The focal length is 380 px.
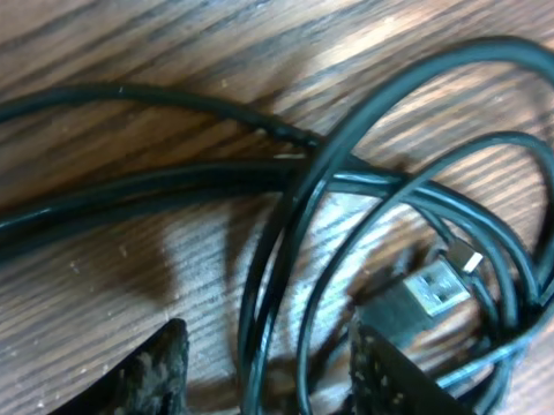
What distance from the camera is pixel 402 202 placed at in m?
0.102

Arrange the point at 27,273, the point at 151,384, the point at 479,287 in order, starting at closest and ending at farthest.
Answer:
the point at 151,384 → the point at 27,273 → the point at 479,287

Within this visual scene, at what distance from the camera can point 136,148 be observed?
0.086 meters

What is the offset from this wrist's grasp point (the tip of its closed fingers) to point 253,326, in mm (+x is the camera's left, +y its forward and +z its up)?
(5, 8, 1)

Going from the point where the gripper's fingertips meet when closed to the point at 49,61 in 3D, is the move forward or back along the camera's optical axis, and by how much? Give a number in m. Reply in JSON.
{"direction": "back", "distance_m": 0.019}

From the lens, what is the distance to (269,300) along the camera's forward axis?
0.096m

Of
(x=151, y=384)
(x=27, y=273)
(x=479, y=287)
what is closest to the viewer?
(x=151, y=384)

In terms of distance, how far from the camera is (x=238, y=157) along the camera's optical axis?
0.092 metres

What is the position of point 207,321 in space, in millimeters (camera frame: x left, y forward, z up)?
(20, 109, -33)

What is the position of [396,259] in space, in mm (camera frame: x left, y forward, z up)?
(-36, 115, -16)

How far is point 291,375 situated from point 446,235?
0.067 metres

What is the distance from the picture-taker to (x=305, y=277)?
0.361 feet

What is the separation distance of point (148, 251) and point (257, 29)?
60 millimetres

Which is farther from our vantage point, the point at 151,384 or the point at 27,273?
the point at 27,273

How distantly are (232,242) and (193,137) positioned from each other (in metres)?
0.030

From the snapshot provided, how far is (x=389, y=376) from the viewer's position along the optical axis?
67mm

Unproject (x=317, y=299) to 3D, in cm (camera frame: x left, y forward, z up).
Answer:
(-1.2, 11.0, -2.7)

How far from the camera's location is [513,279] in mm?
126

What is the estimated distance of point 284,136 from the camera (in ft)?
0.302

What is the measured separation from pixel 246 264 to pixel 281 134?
37 millimetres

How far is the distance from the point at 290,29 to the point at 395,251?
6.9 cm

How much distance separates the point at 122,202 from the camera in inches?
3.55

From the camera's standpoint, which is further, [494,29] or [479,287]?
[479,287]

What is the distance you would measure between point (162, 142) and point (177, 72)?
1.6cm

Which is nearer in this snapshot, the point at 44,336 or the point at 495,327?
the point at 44,336

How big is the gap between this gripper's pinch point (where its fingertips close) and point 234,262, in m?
0.023

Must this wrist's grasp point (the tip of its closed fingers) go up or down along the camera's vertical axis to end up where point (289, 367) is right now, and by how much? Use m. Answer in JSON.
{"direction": "down", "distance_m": 0.018}
